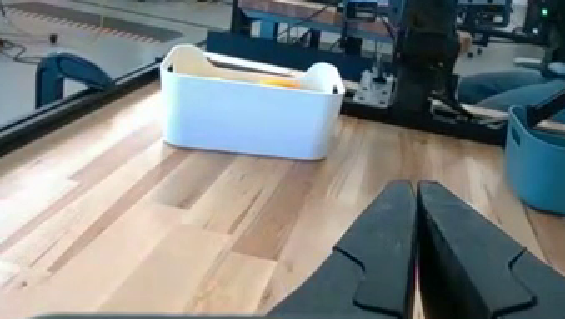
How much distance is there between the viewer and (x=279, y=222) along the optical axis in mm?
481

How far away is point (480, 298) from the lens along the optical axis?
6.2 centimetres

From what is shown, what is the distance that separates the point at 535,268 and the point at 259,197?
0.46 m

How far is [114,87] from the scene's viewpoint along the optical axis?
2.294 ft

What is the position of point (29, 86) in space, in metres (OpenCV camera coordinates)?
(-1.357, -0.409, 3.156)

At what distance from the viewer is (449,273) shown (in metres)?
0.07

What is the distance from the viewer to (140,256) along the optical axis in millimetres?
418

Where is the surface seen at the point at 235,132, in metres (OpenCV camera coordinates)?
(-0.047, -0.029, 0.588)

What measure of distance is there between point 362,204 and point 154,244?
0.20 m

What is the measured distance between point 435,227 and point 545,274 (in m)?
0.02

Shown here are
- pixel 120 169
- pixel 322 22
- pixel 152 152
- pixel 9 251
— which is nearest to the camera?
pixel 9 251

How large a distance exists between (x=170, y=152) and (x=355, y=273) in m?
0.53

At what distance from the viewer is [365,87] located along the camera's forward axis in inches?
32.43

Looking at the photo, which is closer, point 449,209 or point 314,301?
point 314,301

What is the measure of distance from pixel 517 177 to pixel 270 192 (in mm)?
271

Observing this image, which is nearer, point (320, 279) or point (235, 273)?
point (320, 279)

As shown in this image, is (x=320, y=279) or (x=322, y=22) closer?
(x=320, y=279)

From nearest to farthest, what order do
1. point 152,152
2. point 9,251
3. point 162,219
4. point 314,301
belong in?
point 314,301
point 9,251
point 162,219
point 152,152

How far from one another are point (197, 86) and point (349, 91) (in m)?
0.33

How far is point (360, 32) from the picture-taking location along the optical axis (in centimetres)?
177.4

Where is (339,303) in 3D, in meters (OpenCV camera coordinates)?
(0.006, 0.016, 0.061)

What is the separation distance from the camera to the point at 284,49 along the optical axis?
5.783ft

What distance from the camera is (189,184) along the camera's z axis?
1.729 ft
